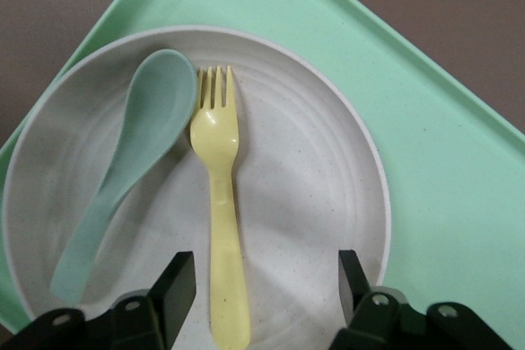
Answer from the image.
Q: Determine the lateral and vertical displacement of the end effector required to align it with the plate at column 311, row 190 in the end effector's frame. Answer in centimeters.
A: Go 2.4 centimeters to the right and 2.7 centimeters up.
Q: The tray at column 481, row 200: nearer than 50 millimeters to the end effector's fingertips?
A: no
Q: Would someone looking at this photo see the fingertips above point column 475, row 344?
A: Yes.
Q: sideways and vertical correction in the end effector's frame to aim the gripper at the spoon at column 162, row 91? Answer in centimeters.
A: In the gripper frame, pointing the fingers straight at the spoon at column 162, row 91 calls for a shift of 5.4 centimeters to the left and 8.2 centimeters up.
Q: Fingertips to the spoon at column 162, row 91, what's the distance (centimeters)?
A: Estimated at 10.0 centimeters.
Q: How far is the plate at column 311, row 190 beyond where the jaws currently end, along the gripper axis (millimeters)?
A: Roughly 34 millimeters.
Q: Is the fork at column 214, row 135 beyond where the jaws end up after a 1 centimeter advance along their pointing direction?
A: yes
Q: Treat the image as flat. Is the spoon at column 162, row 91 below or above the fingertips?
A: In the image, the spoon at column 162, row 91 is above the fingertips.
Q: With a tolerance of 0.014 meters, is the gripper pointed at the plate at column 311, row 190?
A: no
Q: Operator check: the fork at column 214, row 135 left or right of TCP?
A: Going by the photo, left.
